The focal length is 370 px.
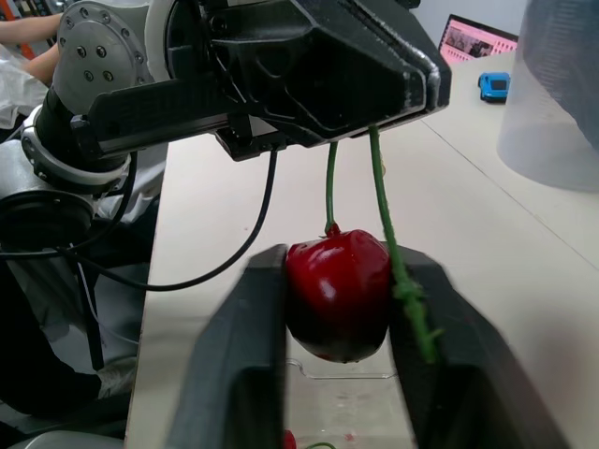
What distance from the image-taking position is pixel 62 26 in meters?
0.187

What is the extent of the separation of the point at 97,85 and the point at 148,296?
0.213 meters

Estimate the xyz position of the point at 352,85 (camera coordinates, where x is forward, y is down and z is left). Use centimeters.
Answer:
(6.7, -2.5, -0.9)

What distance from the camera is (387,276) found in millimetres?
79

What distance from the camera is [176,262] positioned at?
38.1cm

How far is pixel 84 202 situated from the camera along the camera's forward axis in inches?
10.46

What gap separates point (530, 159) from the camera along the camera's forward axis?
0.407 meters

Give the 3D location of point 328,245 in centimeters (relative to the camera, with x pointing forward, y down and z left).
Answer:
(7.9, 0.5, -0.6)

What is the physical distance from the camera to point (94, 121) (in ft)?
0.349

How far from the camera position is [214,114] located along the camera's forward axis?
11.0 cm

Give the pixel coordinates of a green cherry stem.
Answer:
(382, 200)

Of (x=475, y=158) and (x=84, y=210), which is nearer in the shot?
(x=84, y=210)

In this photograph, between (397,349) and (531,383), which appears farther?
(397,349)

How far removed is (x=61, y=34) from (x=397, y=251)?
209 millimetres

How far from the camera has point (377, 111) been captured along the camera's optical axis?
6.6cm

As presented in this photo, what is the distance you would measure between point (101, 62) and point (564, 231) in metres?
0.399

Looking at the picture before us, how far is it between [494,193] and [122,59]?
379 mm

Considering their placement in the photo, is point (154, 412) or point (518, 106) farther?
point (518, 106)
